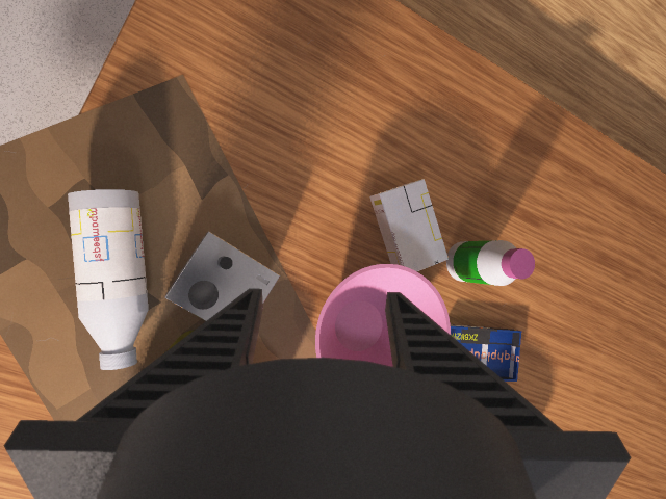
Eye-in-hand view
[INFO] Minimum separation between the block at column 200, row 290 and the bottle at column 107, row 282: 0.015 m
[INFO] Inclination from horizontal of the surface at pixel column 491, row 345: 0 deg
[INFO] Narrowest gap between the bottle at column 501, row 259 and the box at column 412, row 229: 0.013 m
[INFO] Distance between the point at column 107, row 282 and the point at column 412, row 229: 0.301 m
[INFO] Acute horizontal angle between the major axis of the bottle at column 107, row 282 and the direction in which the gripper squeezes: 84 deg
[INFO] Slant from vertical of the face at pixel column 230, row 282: 90 deg
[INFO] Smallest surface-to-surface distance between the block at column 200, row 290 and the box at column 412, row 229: 0.132 m
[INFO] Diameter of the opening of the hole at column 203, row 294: 0.026 m
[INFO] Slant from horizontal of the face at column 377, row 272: 65 deg
